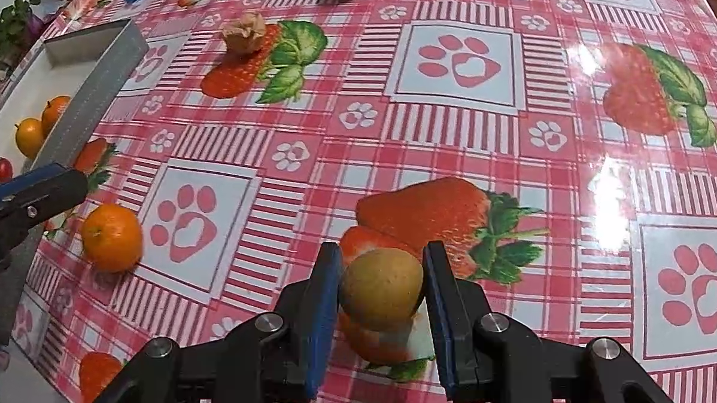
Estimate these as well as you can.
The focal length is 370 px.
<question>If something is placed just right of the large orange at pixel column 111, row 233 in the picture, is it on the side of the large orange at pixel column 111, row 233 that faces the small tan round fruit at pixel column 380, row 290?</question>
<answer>yes</answer>
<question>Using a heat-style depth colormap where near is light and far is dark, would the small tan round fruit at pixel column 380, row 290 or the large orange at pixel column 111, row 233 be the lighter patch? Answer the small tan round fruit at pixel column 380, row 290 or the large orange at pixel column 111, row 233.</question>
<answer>the small tan round fruit</answer>
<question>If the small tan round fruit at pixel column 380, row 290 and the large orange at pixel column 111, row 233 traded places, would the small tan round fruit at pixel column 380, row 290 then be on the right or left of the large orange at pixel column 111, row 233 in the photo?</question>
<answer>left</answer>
